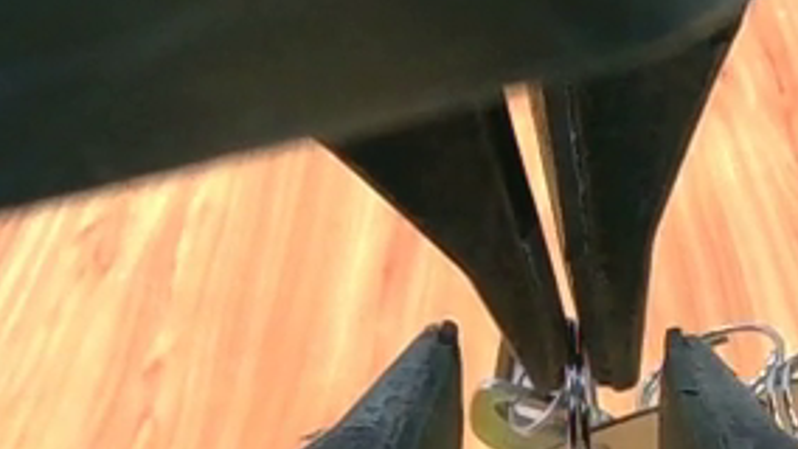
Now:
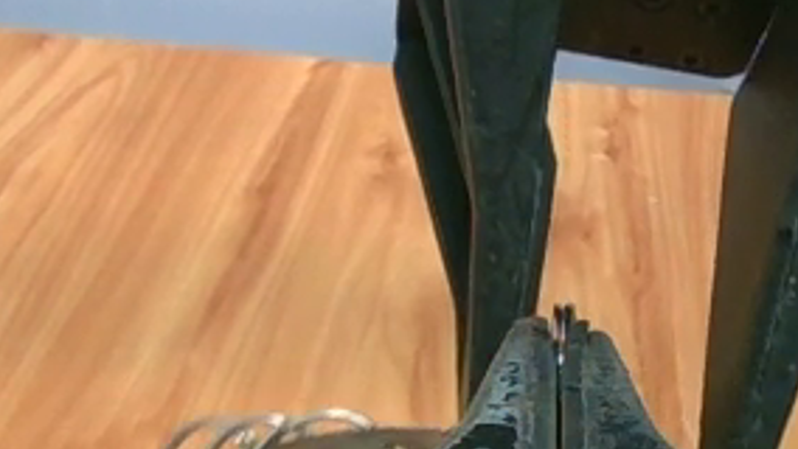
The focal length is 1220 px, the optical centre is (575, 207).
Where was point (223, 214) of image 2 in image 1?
hidden
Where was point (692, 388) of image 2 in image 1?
out of view
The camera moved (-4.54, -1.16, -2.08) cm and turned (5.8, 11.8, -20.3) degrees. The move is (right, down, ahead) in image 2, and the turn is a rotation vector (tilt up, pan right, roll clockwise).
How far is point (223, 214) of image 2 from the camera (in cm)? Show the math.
Same point in image 1: hidden, so can't triangulate
Depth by eye ≈ 58.1 cm
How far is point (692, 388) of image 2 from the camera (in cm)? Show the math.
Same point in image 1: out of view, so can't triangulate
Depth by eye ≈ 50.9 cm
